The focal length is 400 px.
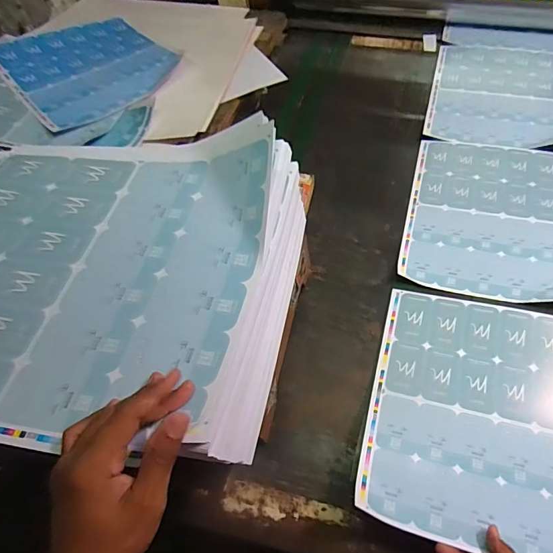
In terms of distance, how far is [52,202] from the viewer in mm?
514

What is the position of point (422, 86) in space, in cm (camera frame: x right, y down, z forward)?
(36.8, -46.7, 101.5)

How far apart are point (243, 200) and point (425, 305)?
0.386 m

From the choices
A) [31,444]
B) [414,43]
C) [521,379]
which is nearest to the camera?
[31,444]

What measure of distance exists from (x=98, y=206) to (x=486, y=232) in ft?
2.124

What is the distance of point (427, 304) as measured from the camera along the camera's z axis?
2.194 ft

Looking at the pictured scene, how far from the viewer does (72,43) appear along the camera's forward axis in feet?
3.568

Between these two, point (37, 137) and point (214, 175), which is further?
point (37, 137)

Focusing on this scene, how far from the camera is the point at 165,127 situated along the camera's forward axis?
2.925 feet

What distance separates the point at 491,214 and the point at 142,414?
739 mm

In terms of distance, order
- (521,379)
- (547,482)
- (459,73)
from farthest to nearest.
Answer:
1. (459,73)
2. (521,379)
3. (547,482)

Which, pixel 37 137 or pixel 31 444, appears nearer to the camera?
pixel 31 444

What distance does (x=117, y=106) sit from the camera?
92.6 centimetres

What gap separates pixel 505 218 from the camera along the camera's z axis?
2.481 feet

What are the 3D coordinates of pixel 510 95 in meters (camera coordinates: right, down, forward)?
(0.561, -0.427, 0.949)

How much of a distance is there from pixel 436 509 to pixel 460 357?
0.247 metres

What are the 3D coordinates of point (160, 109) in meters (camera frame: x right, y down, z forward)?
(-0.230, -0.335, 0.894)

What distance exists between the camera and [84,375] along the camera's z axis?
37.7 cm

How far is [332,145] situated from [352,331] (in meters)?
0.445

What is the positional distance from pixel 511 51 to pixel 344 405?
1.038 m

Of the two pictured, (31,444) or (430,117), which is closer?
(31,444)

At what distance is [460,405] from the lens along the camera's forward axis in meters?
0.554

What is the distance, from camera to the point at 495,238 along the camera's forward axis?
723mm
